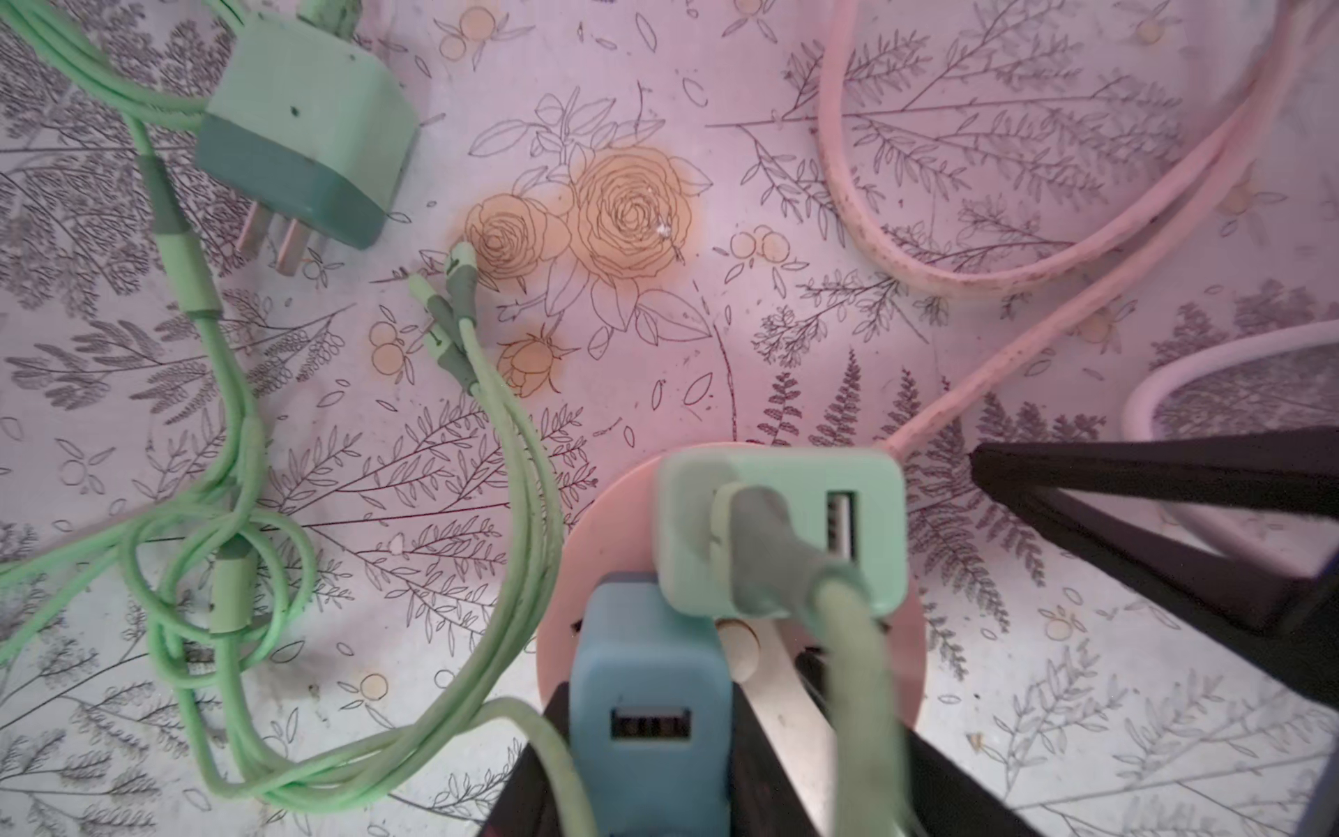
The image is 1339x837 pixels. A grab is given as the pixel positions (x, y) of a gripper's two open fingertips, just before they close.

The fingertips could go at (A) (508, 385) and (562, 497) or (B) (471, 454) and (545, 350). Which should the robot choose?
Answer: B

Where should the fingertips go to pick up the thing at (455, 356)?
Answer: [[435, 395], [537, 345]]

